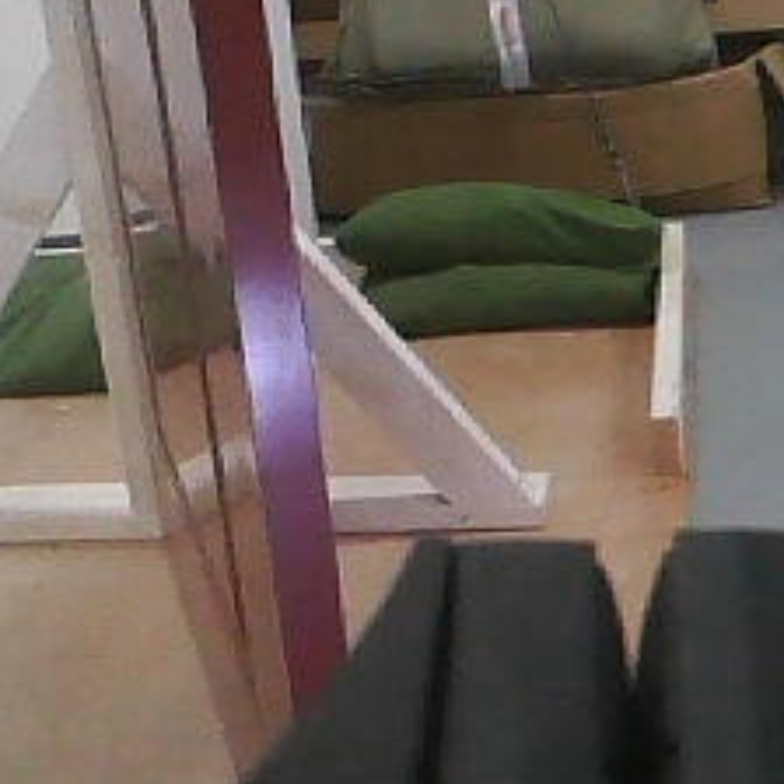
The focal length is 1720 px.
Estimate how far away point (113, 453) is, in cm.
214.0
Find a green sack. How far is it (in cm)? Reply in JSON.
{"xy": [474, 222], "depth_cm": 241.2}
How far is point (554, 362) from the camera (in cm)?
233.2
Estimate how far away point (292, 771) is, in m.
0.090
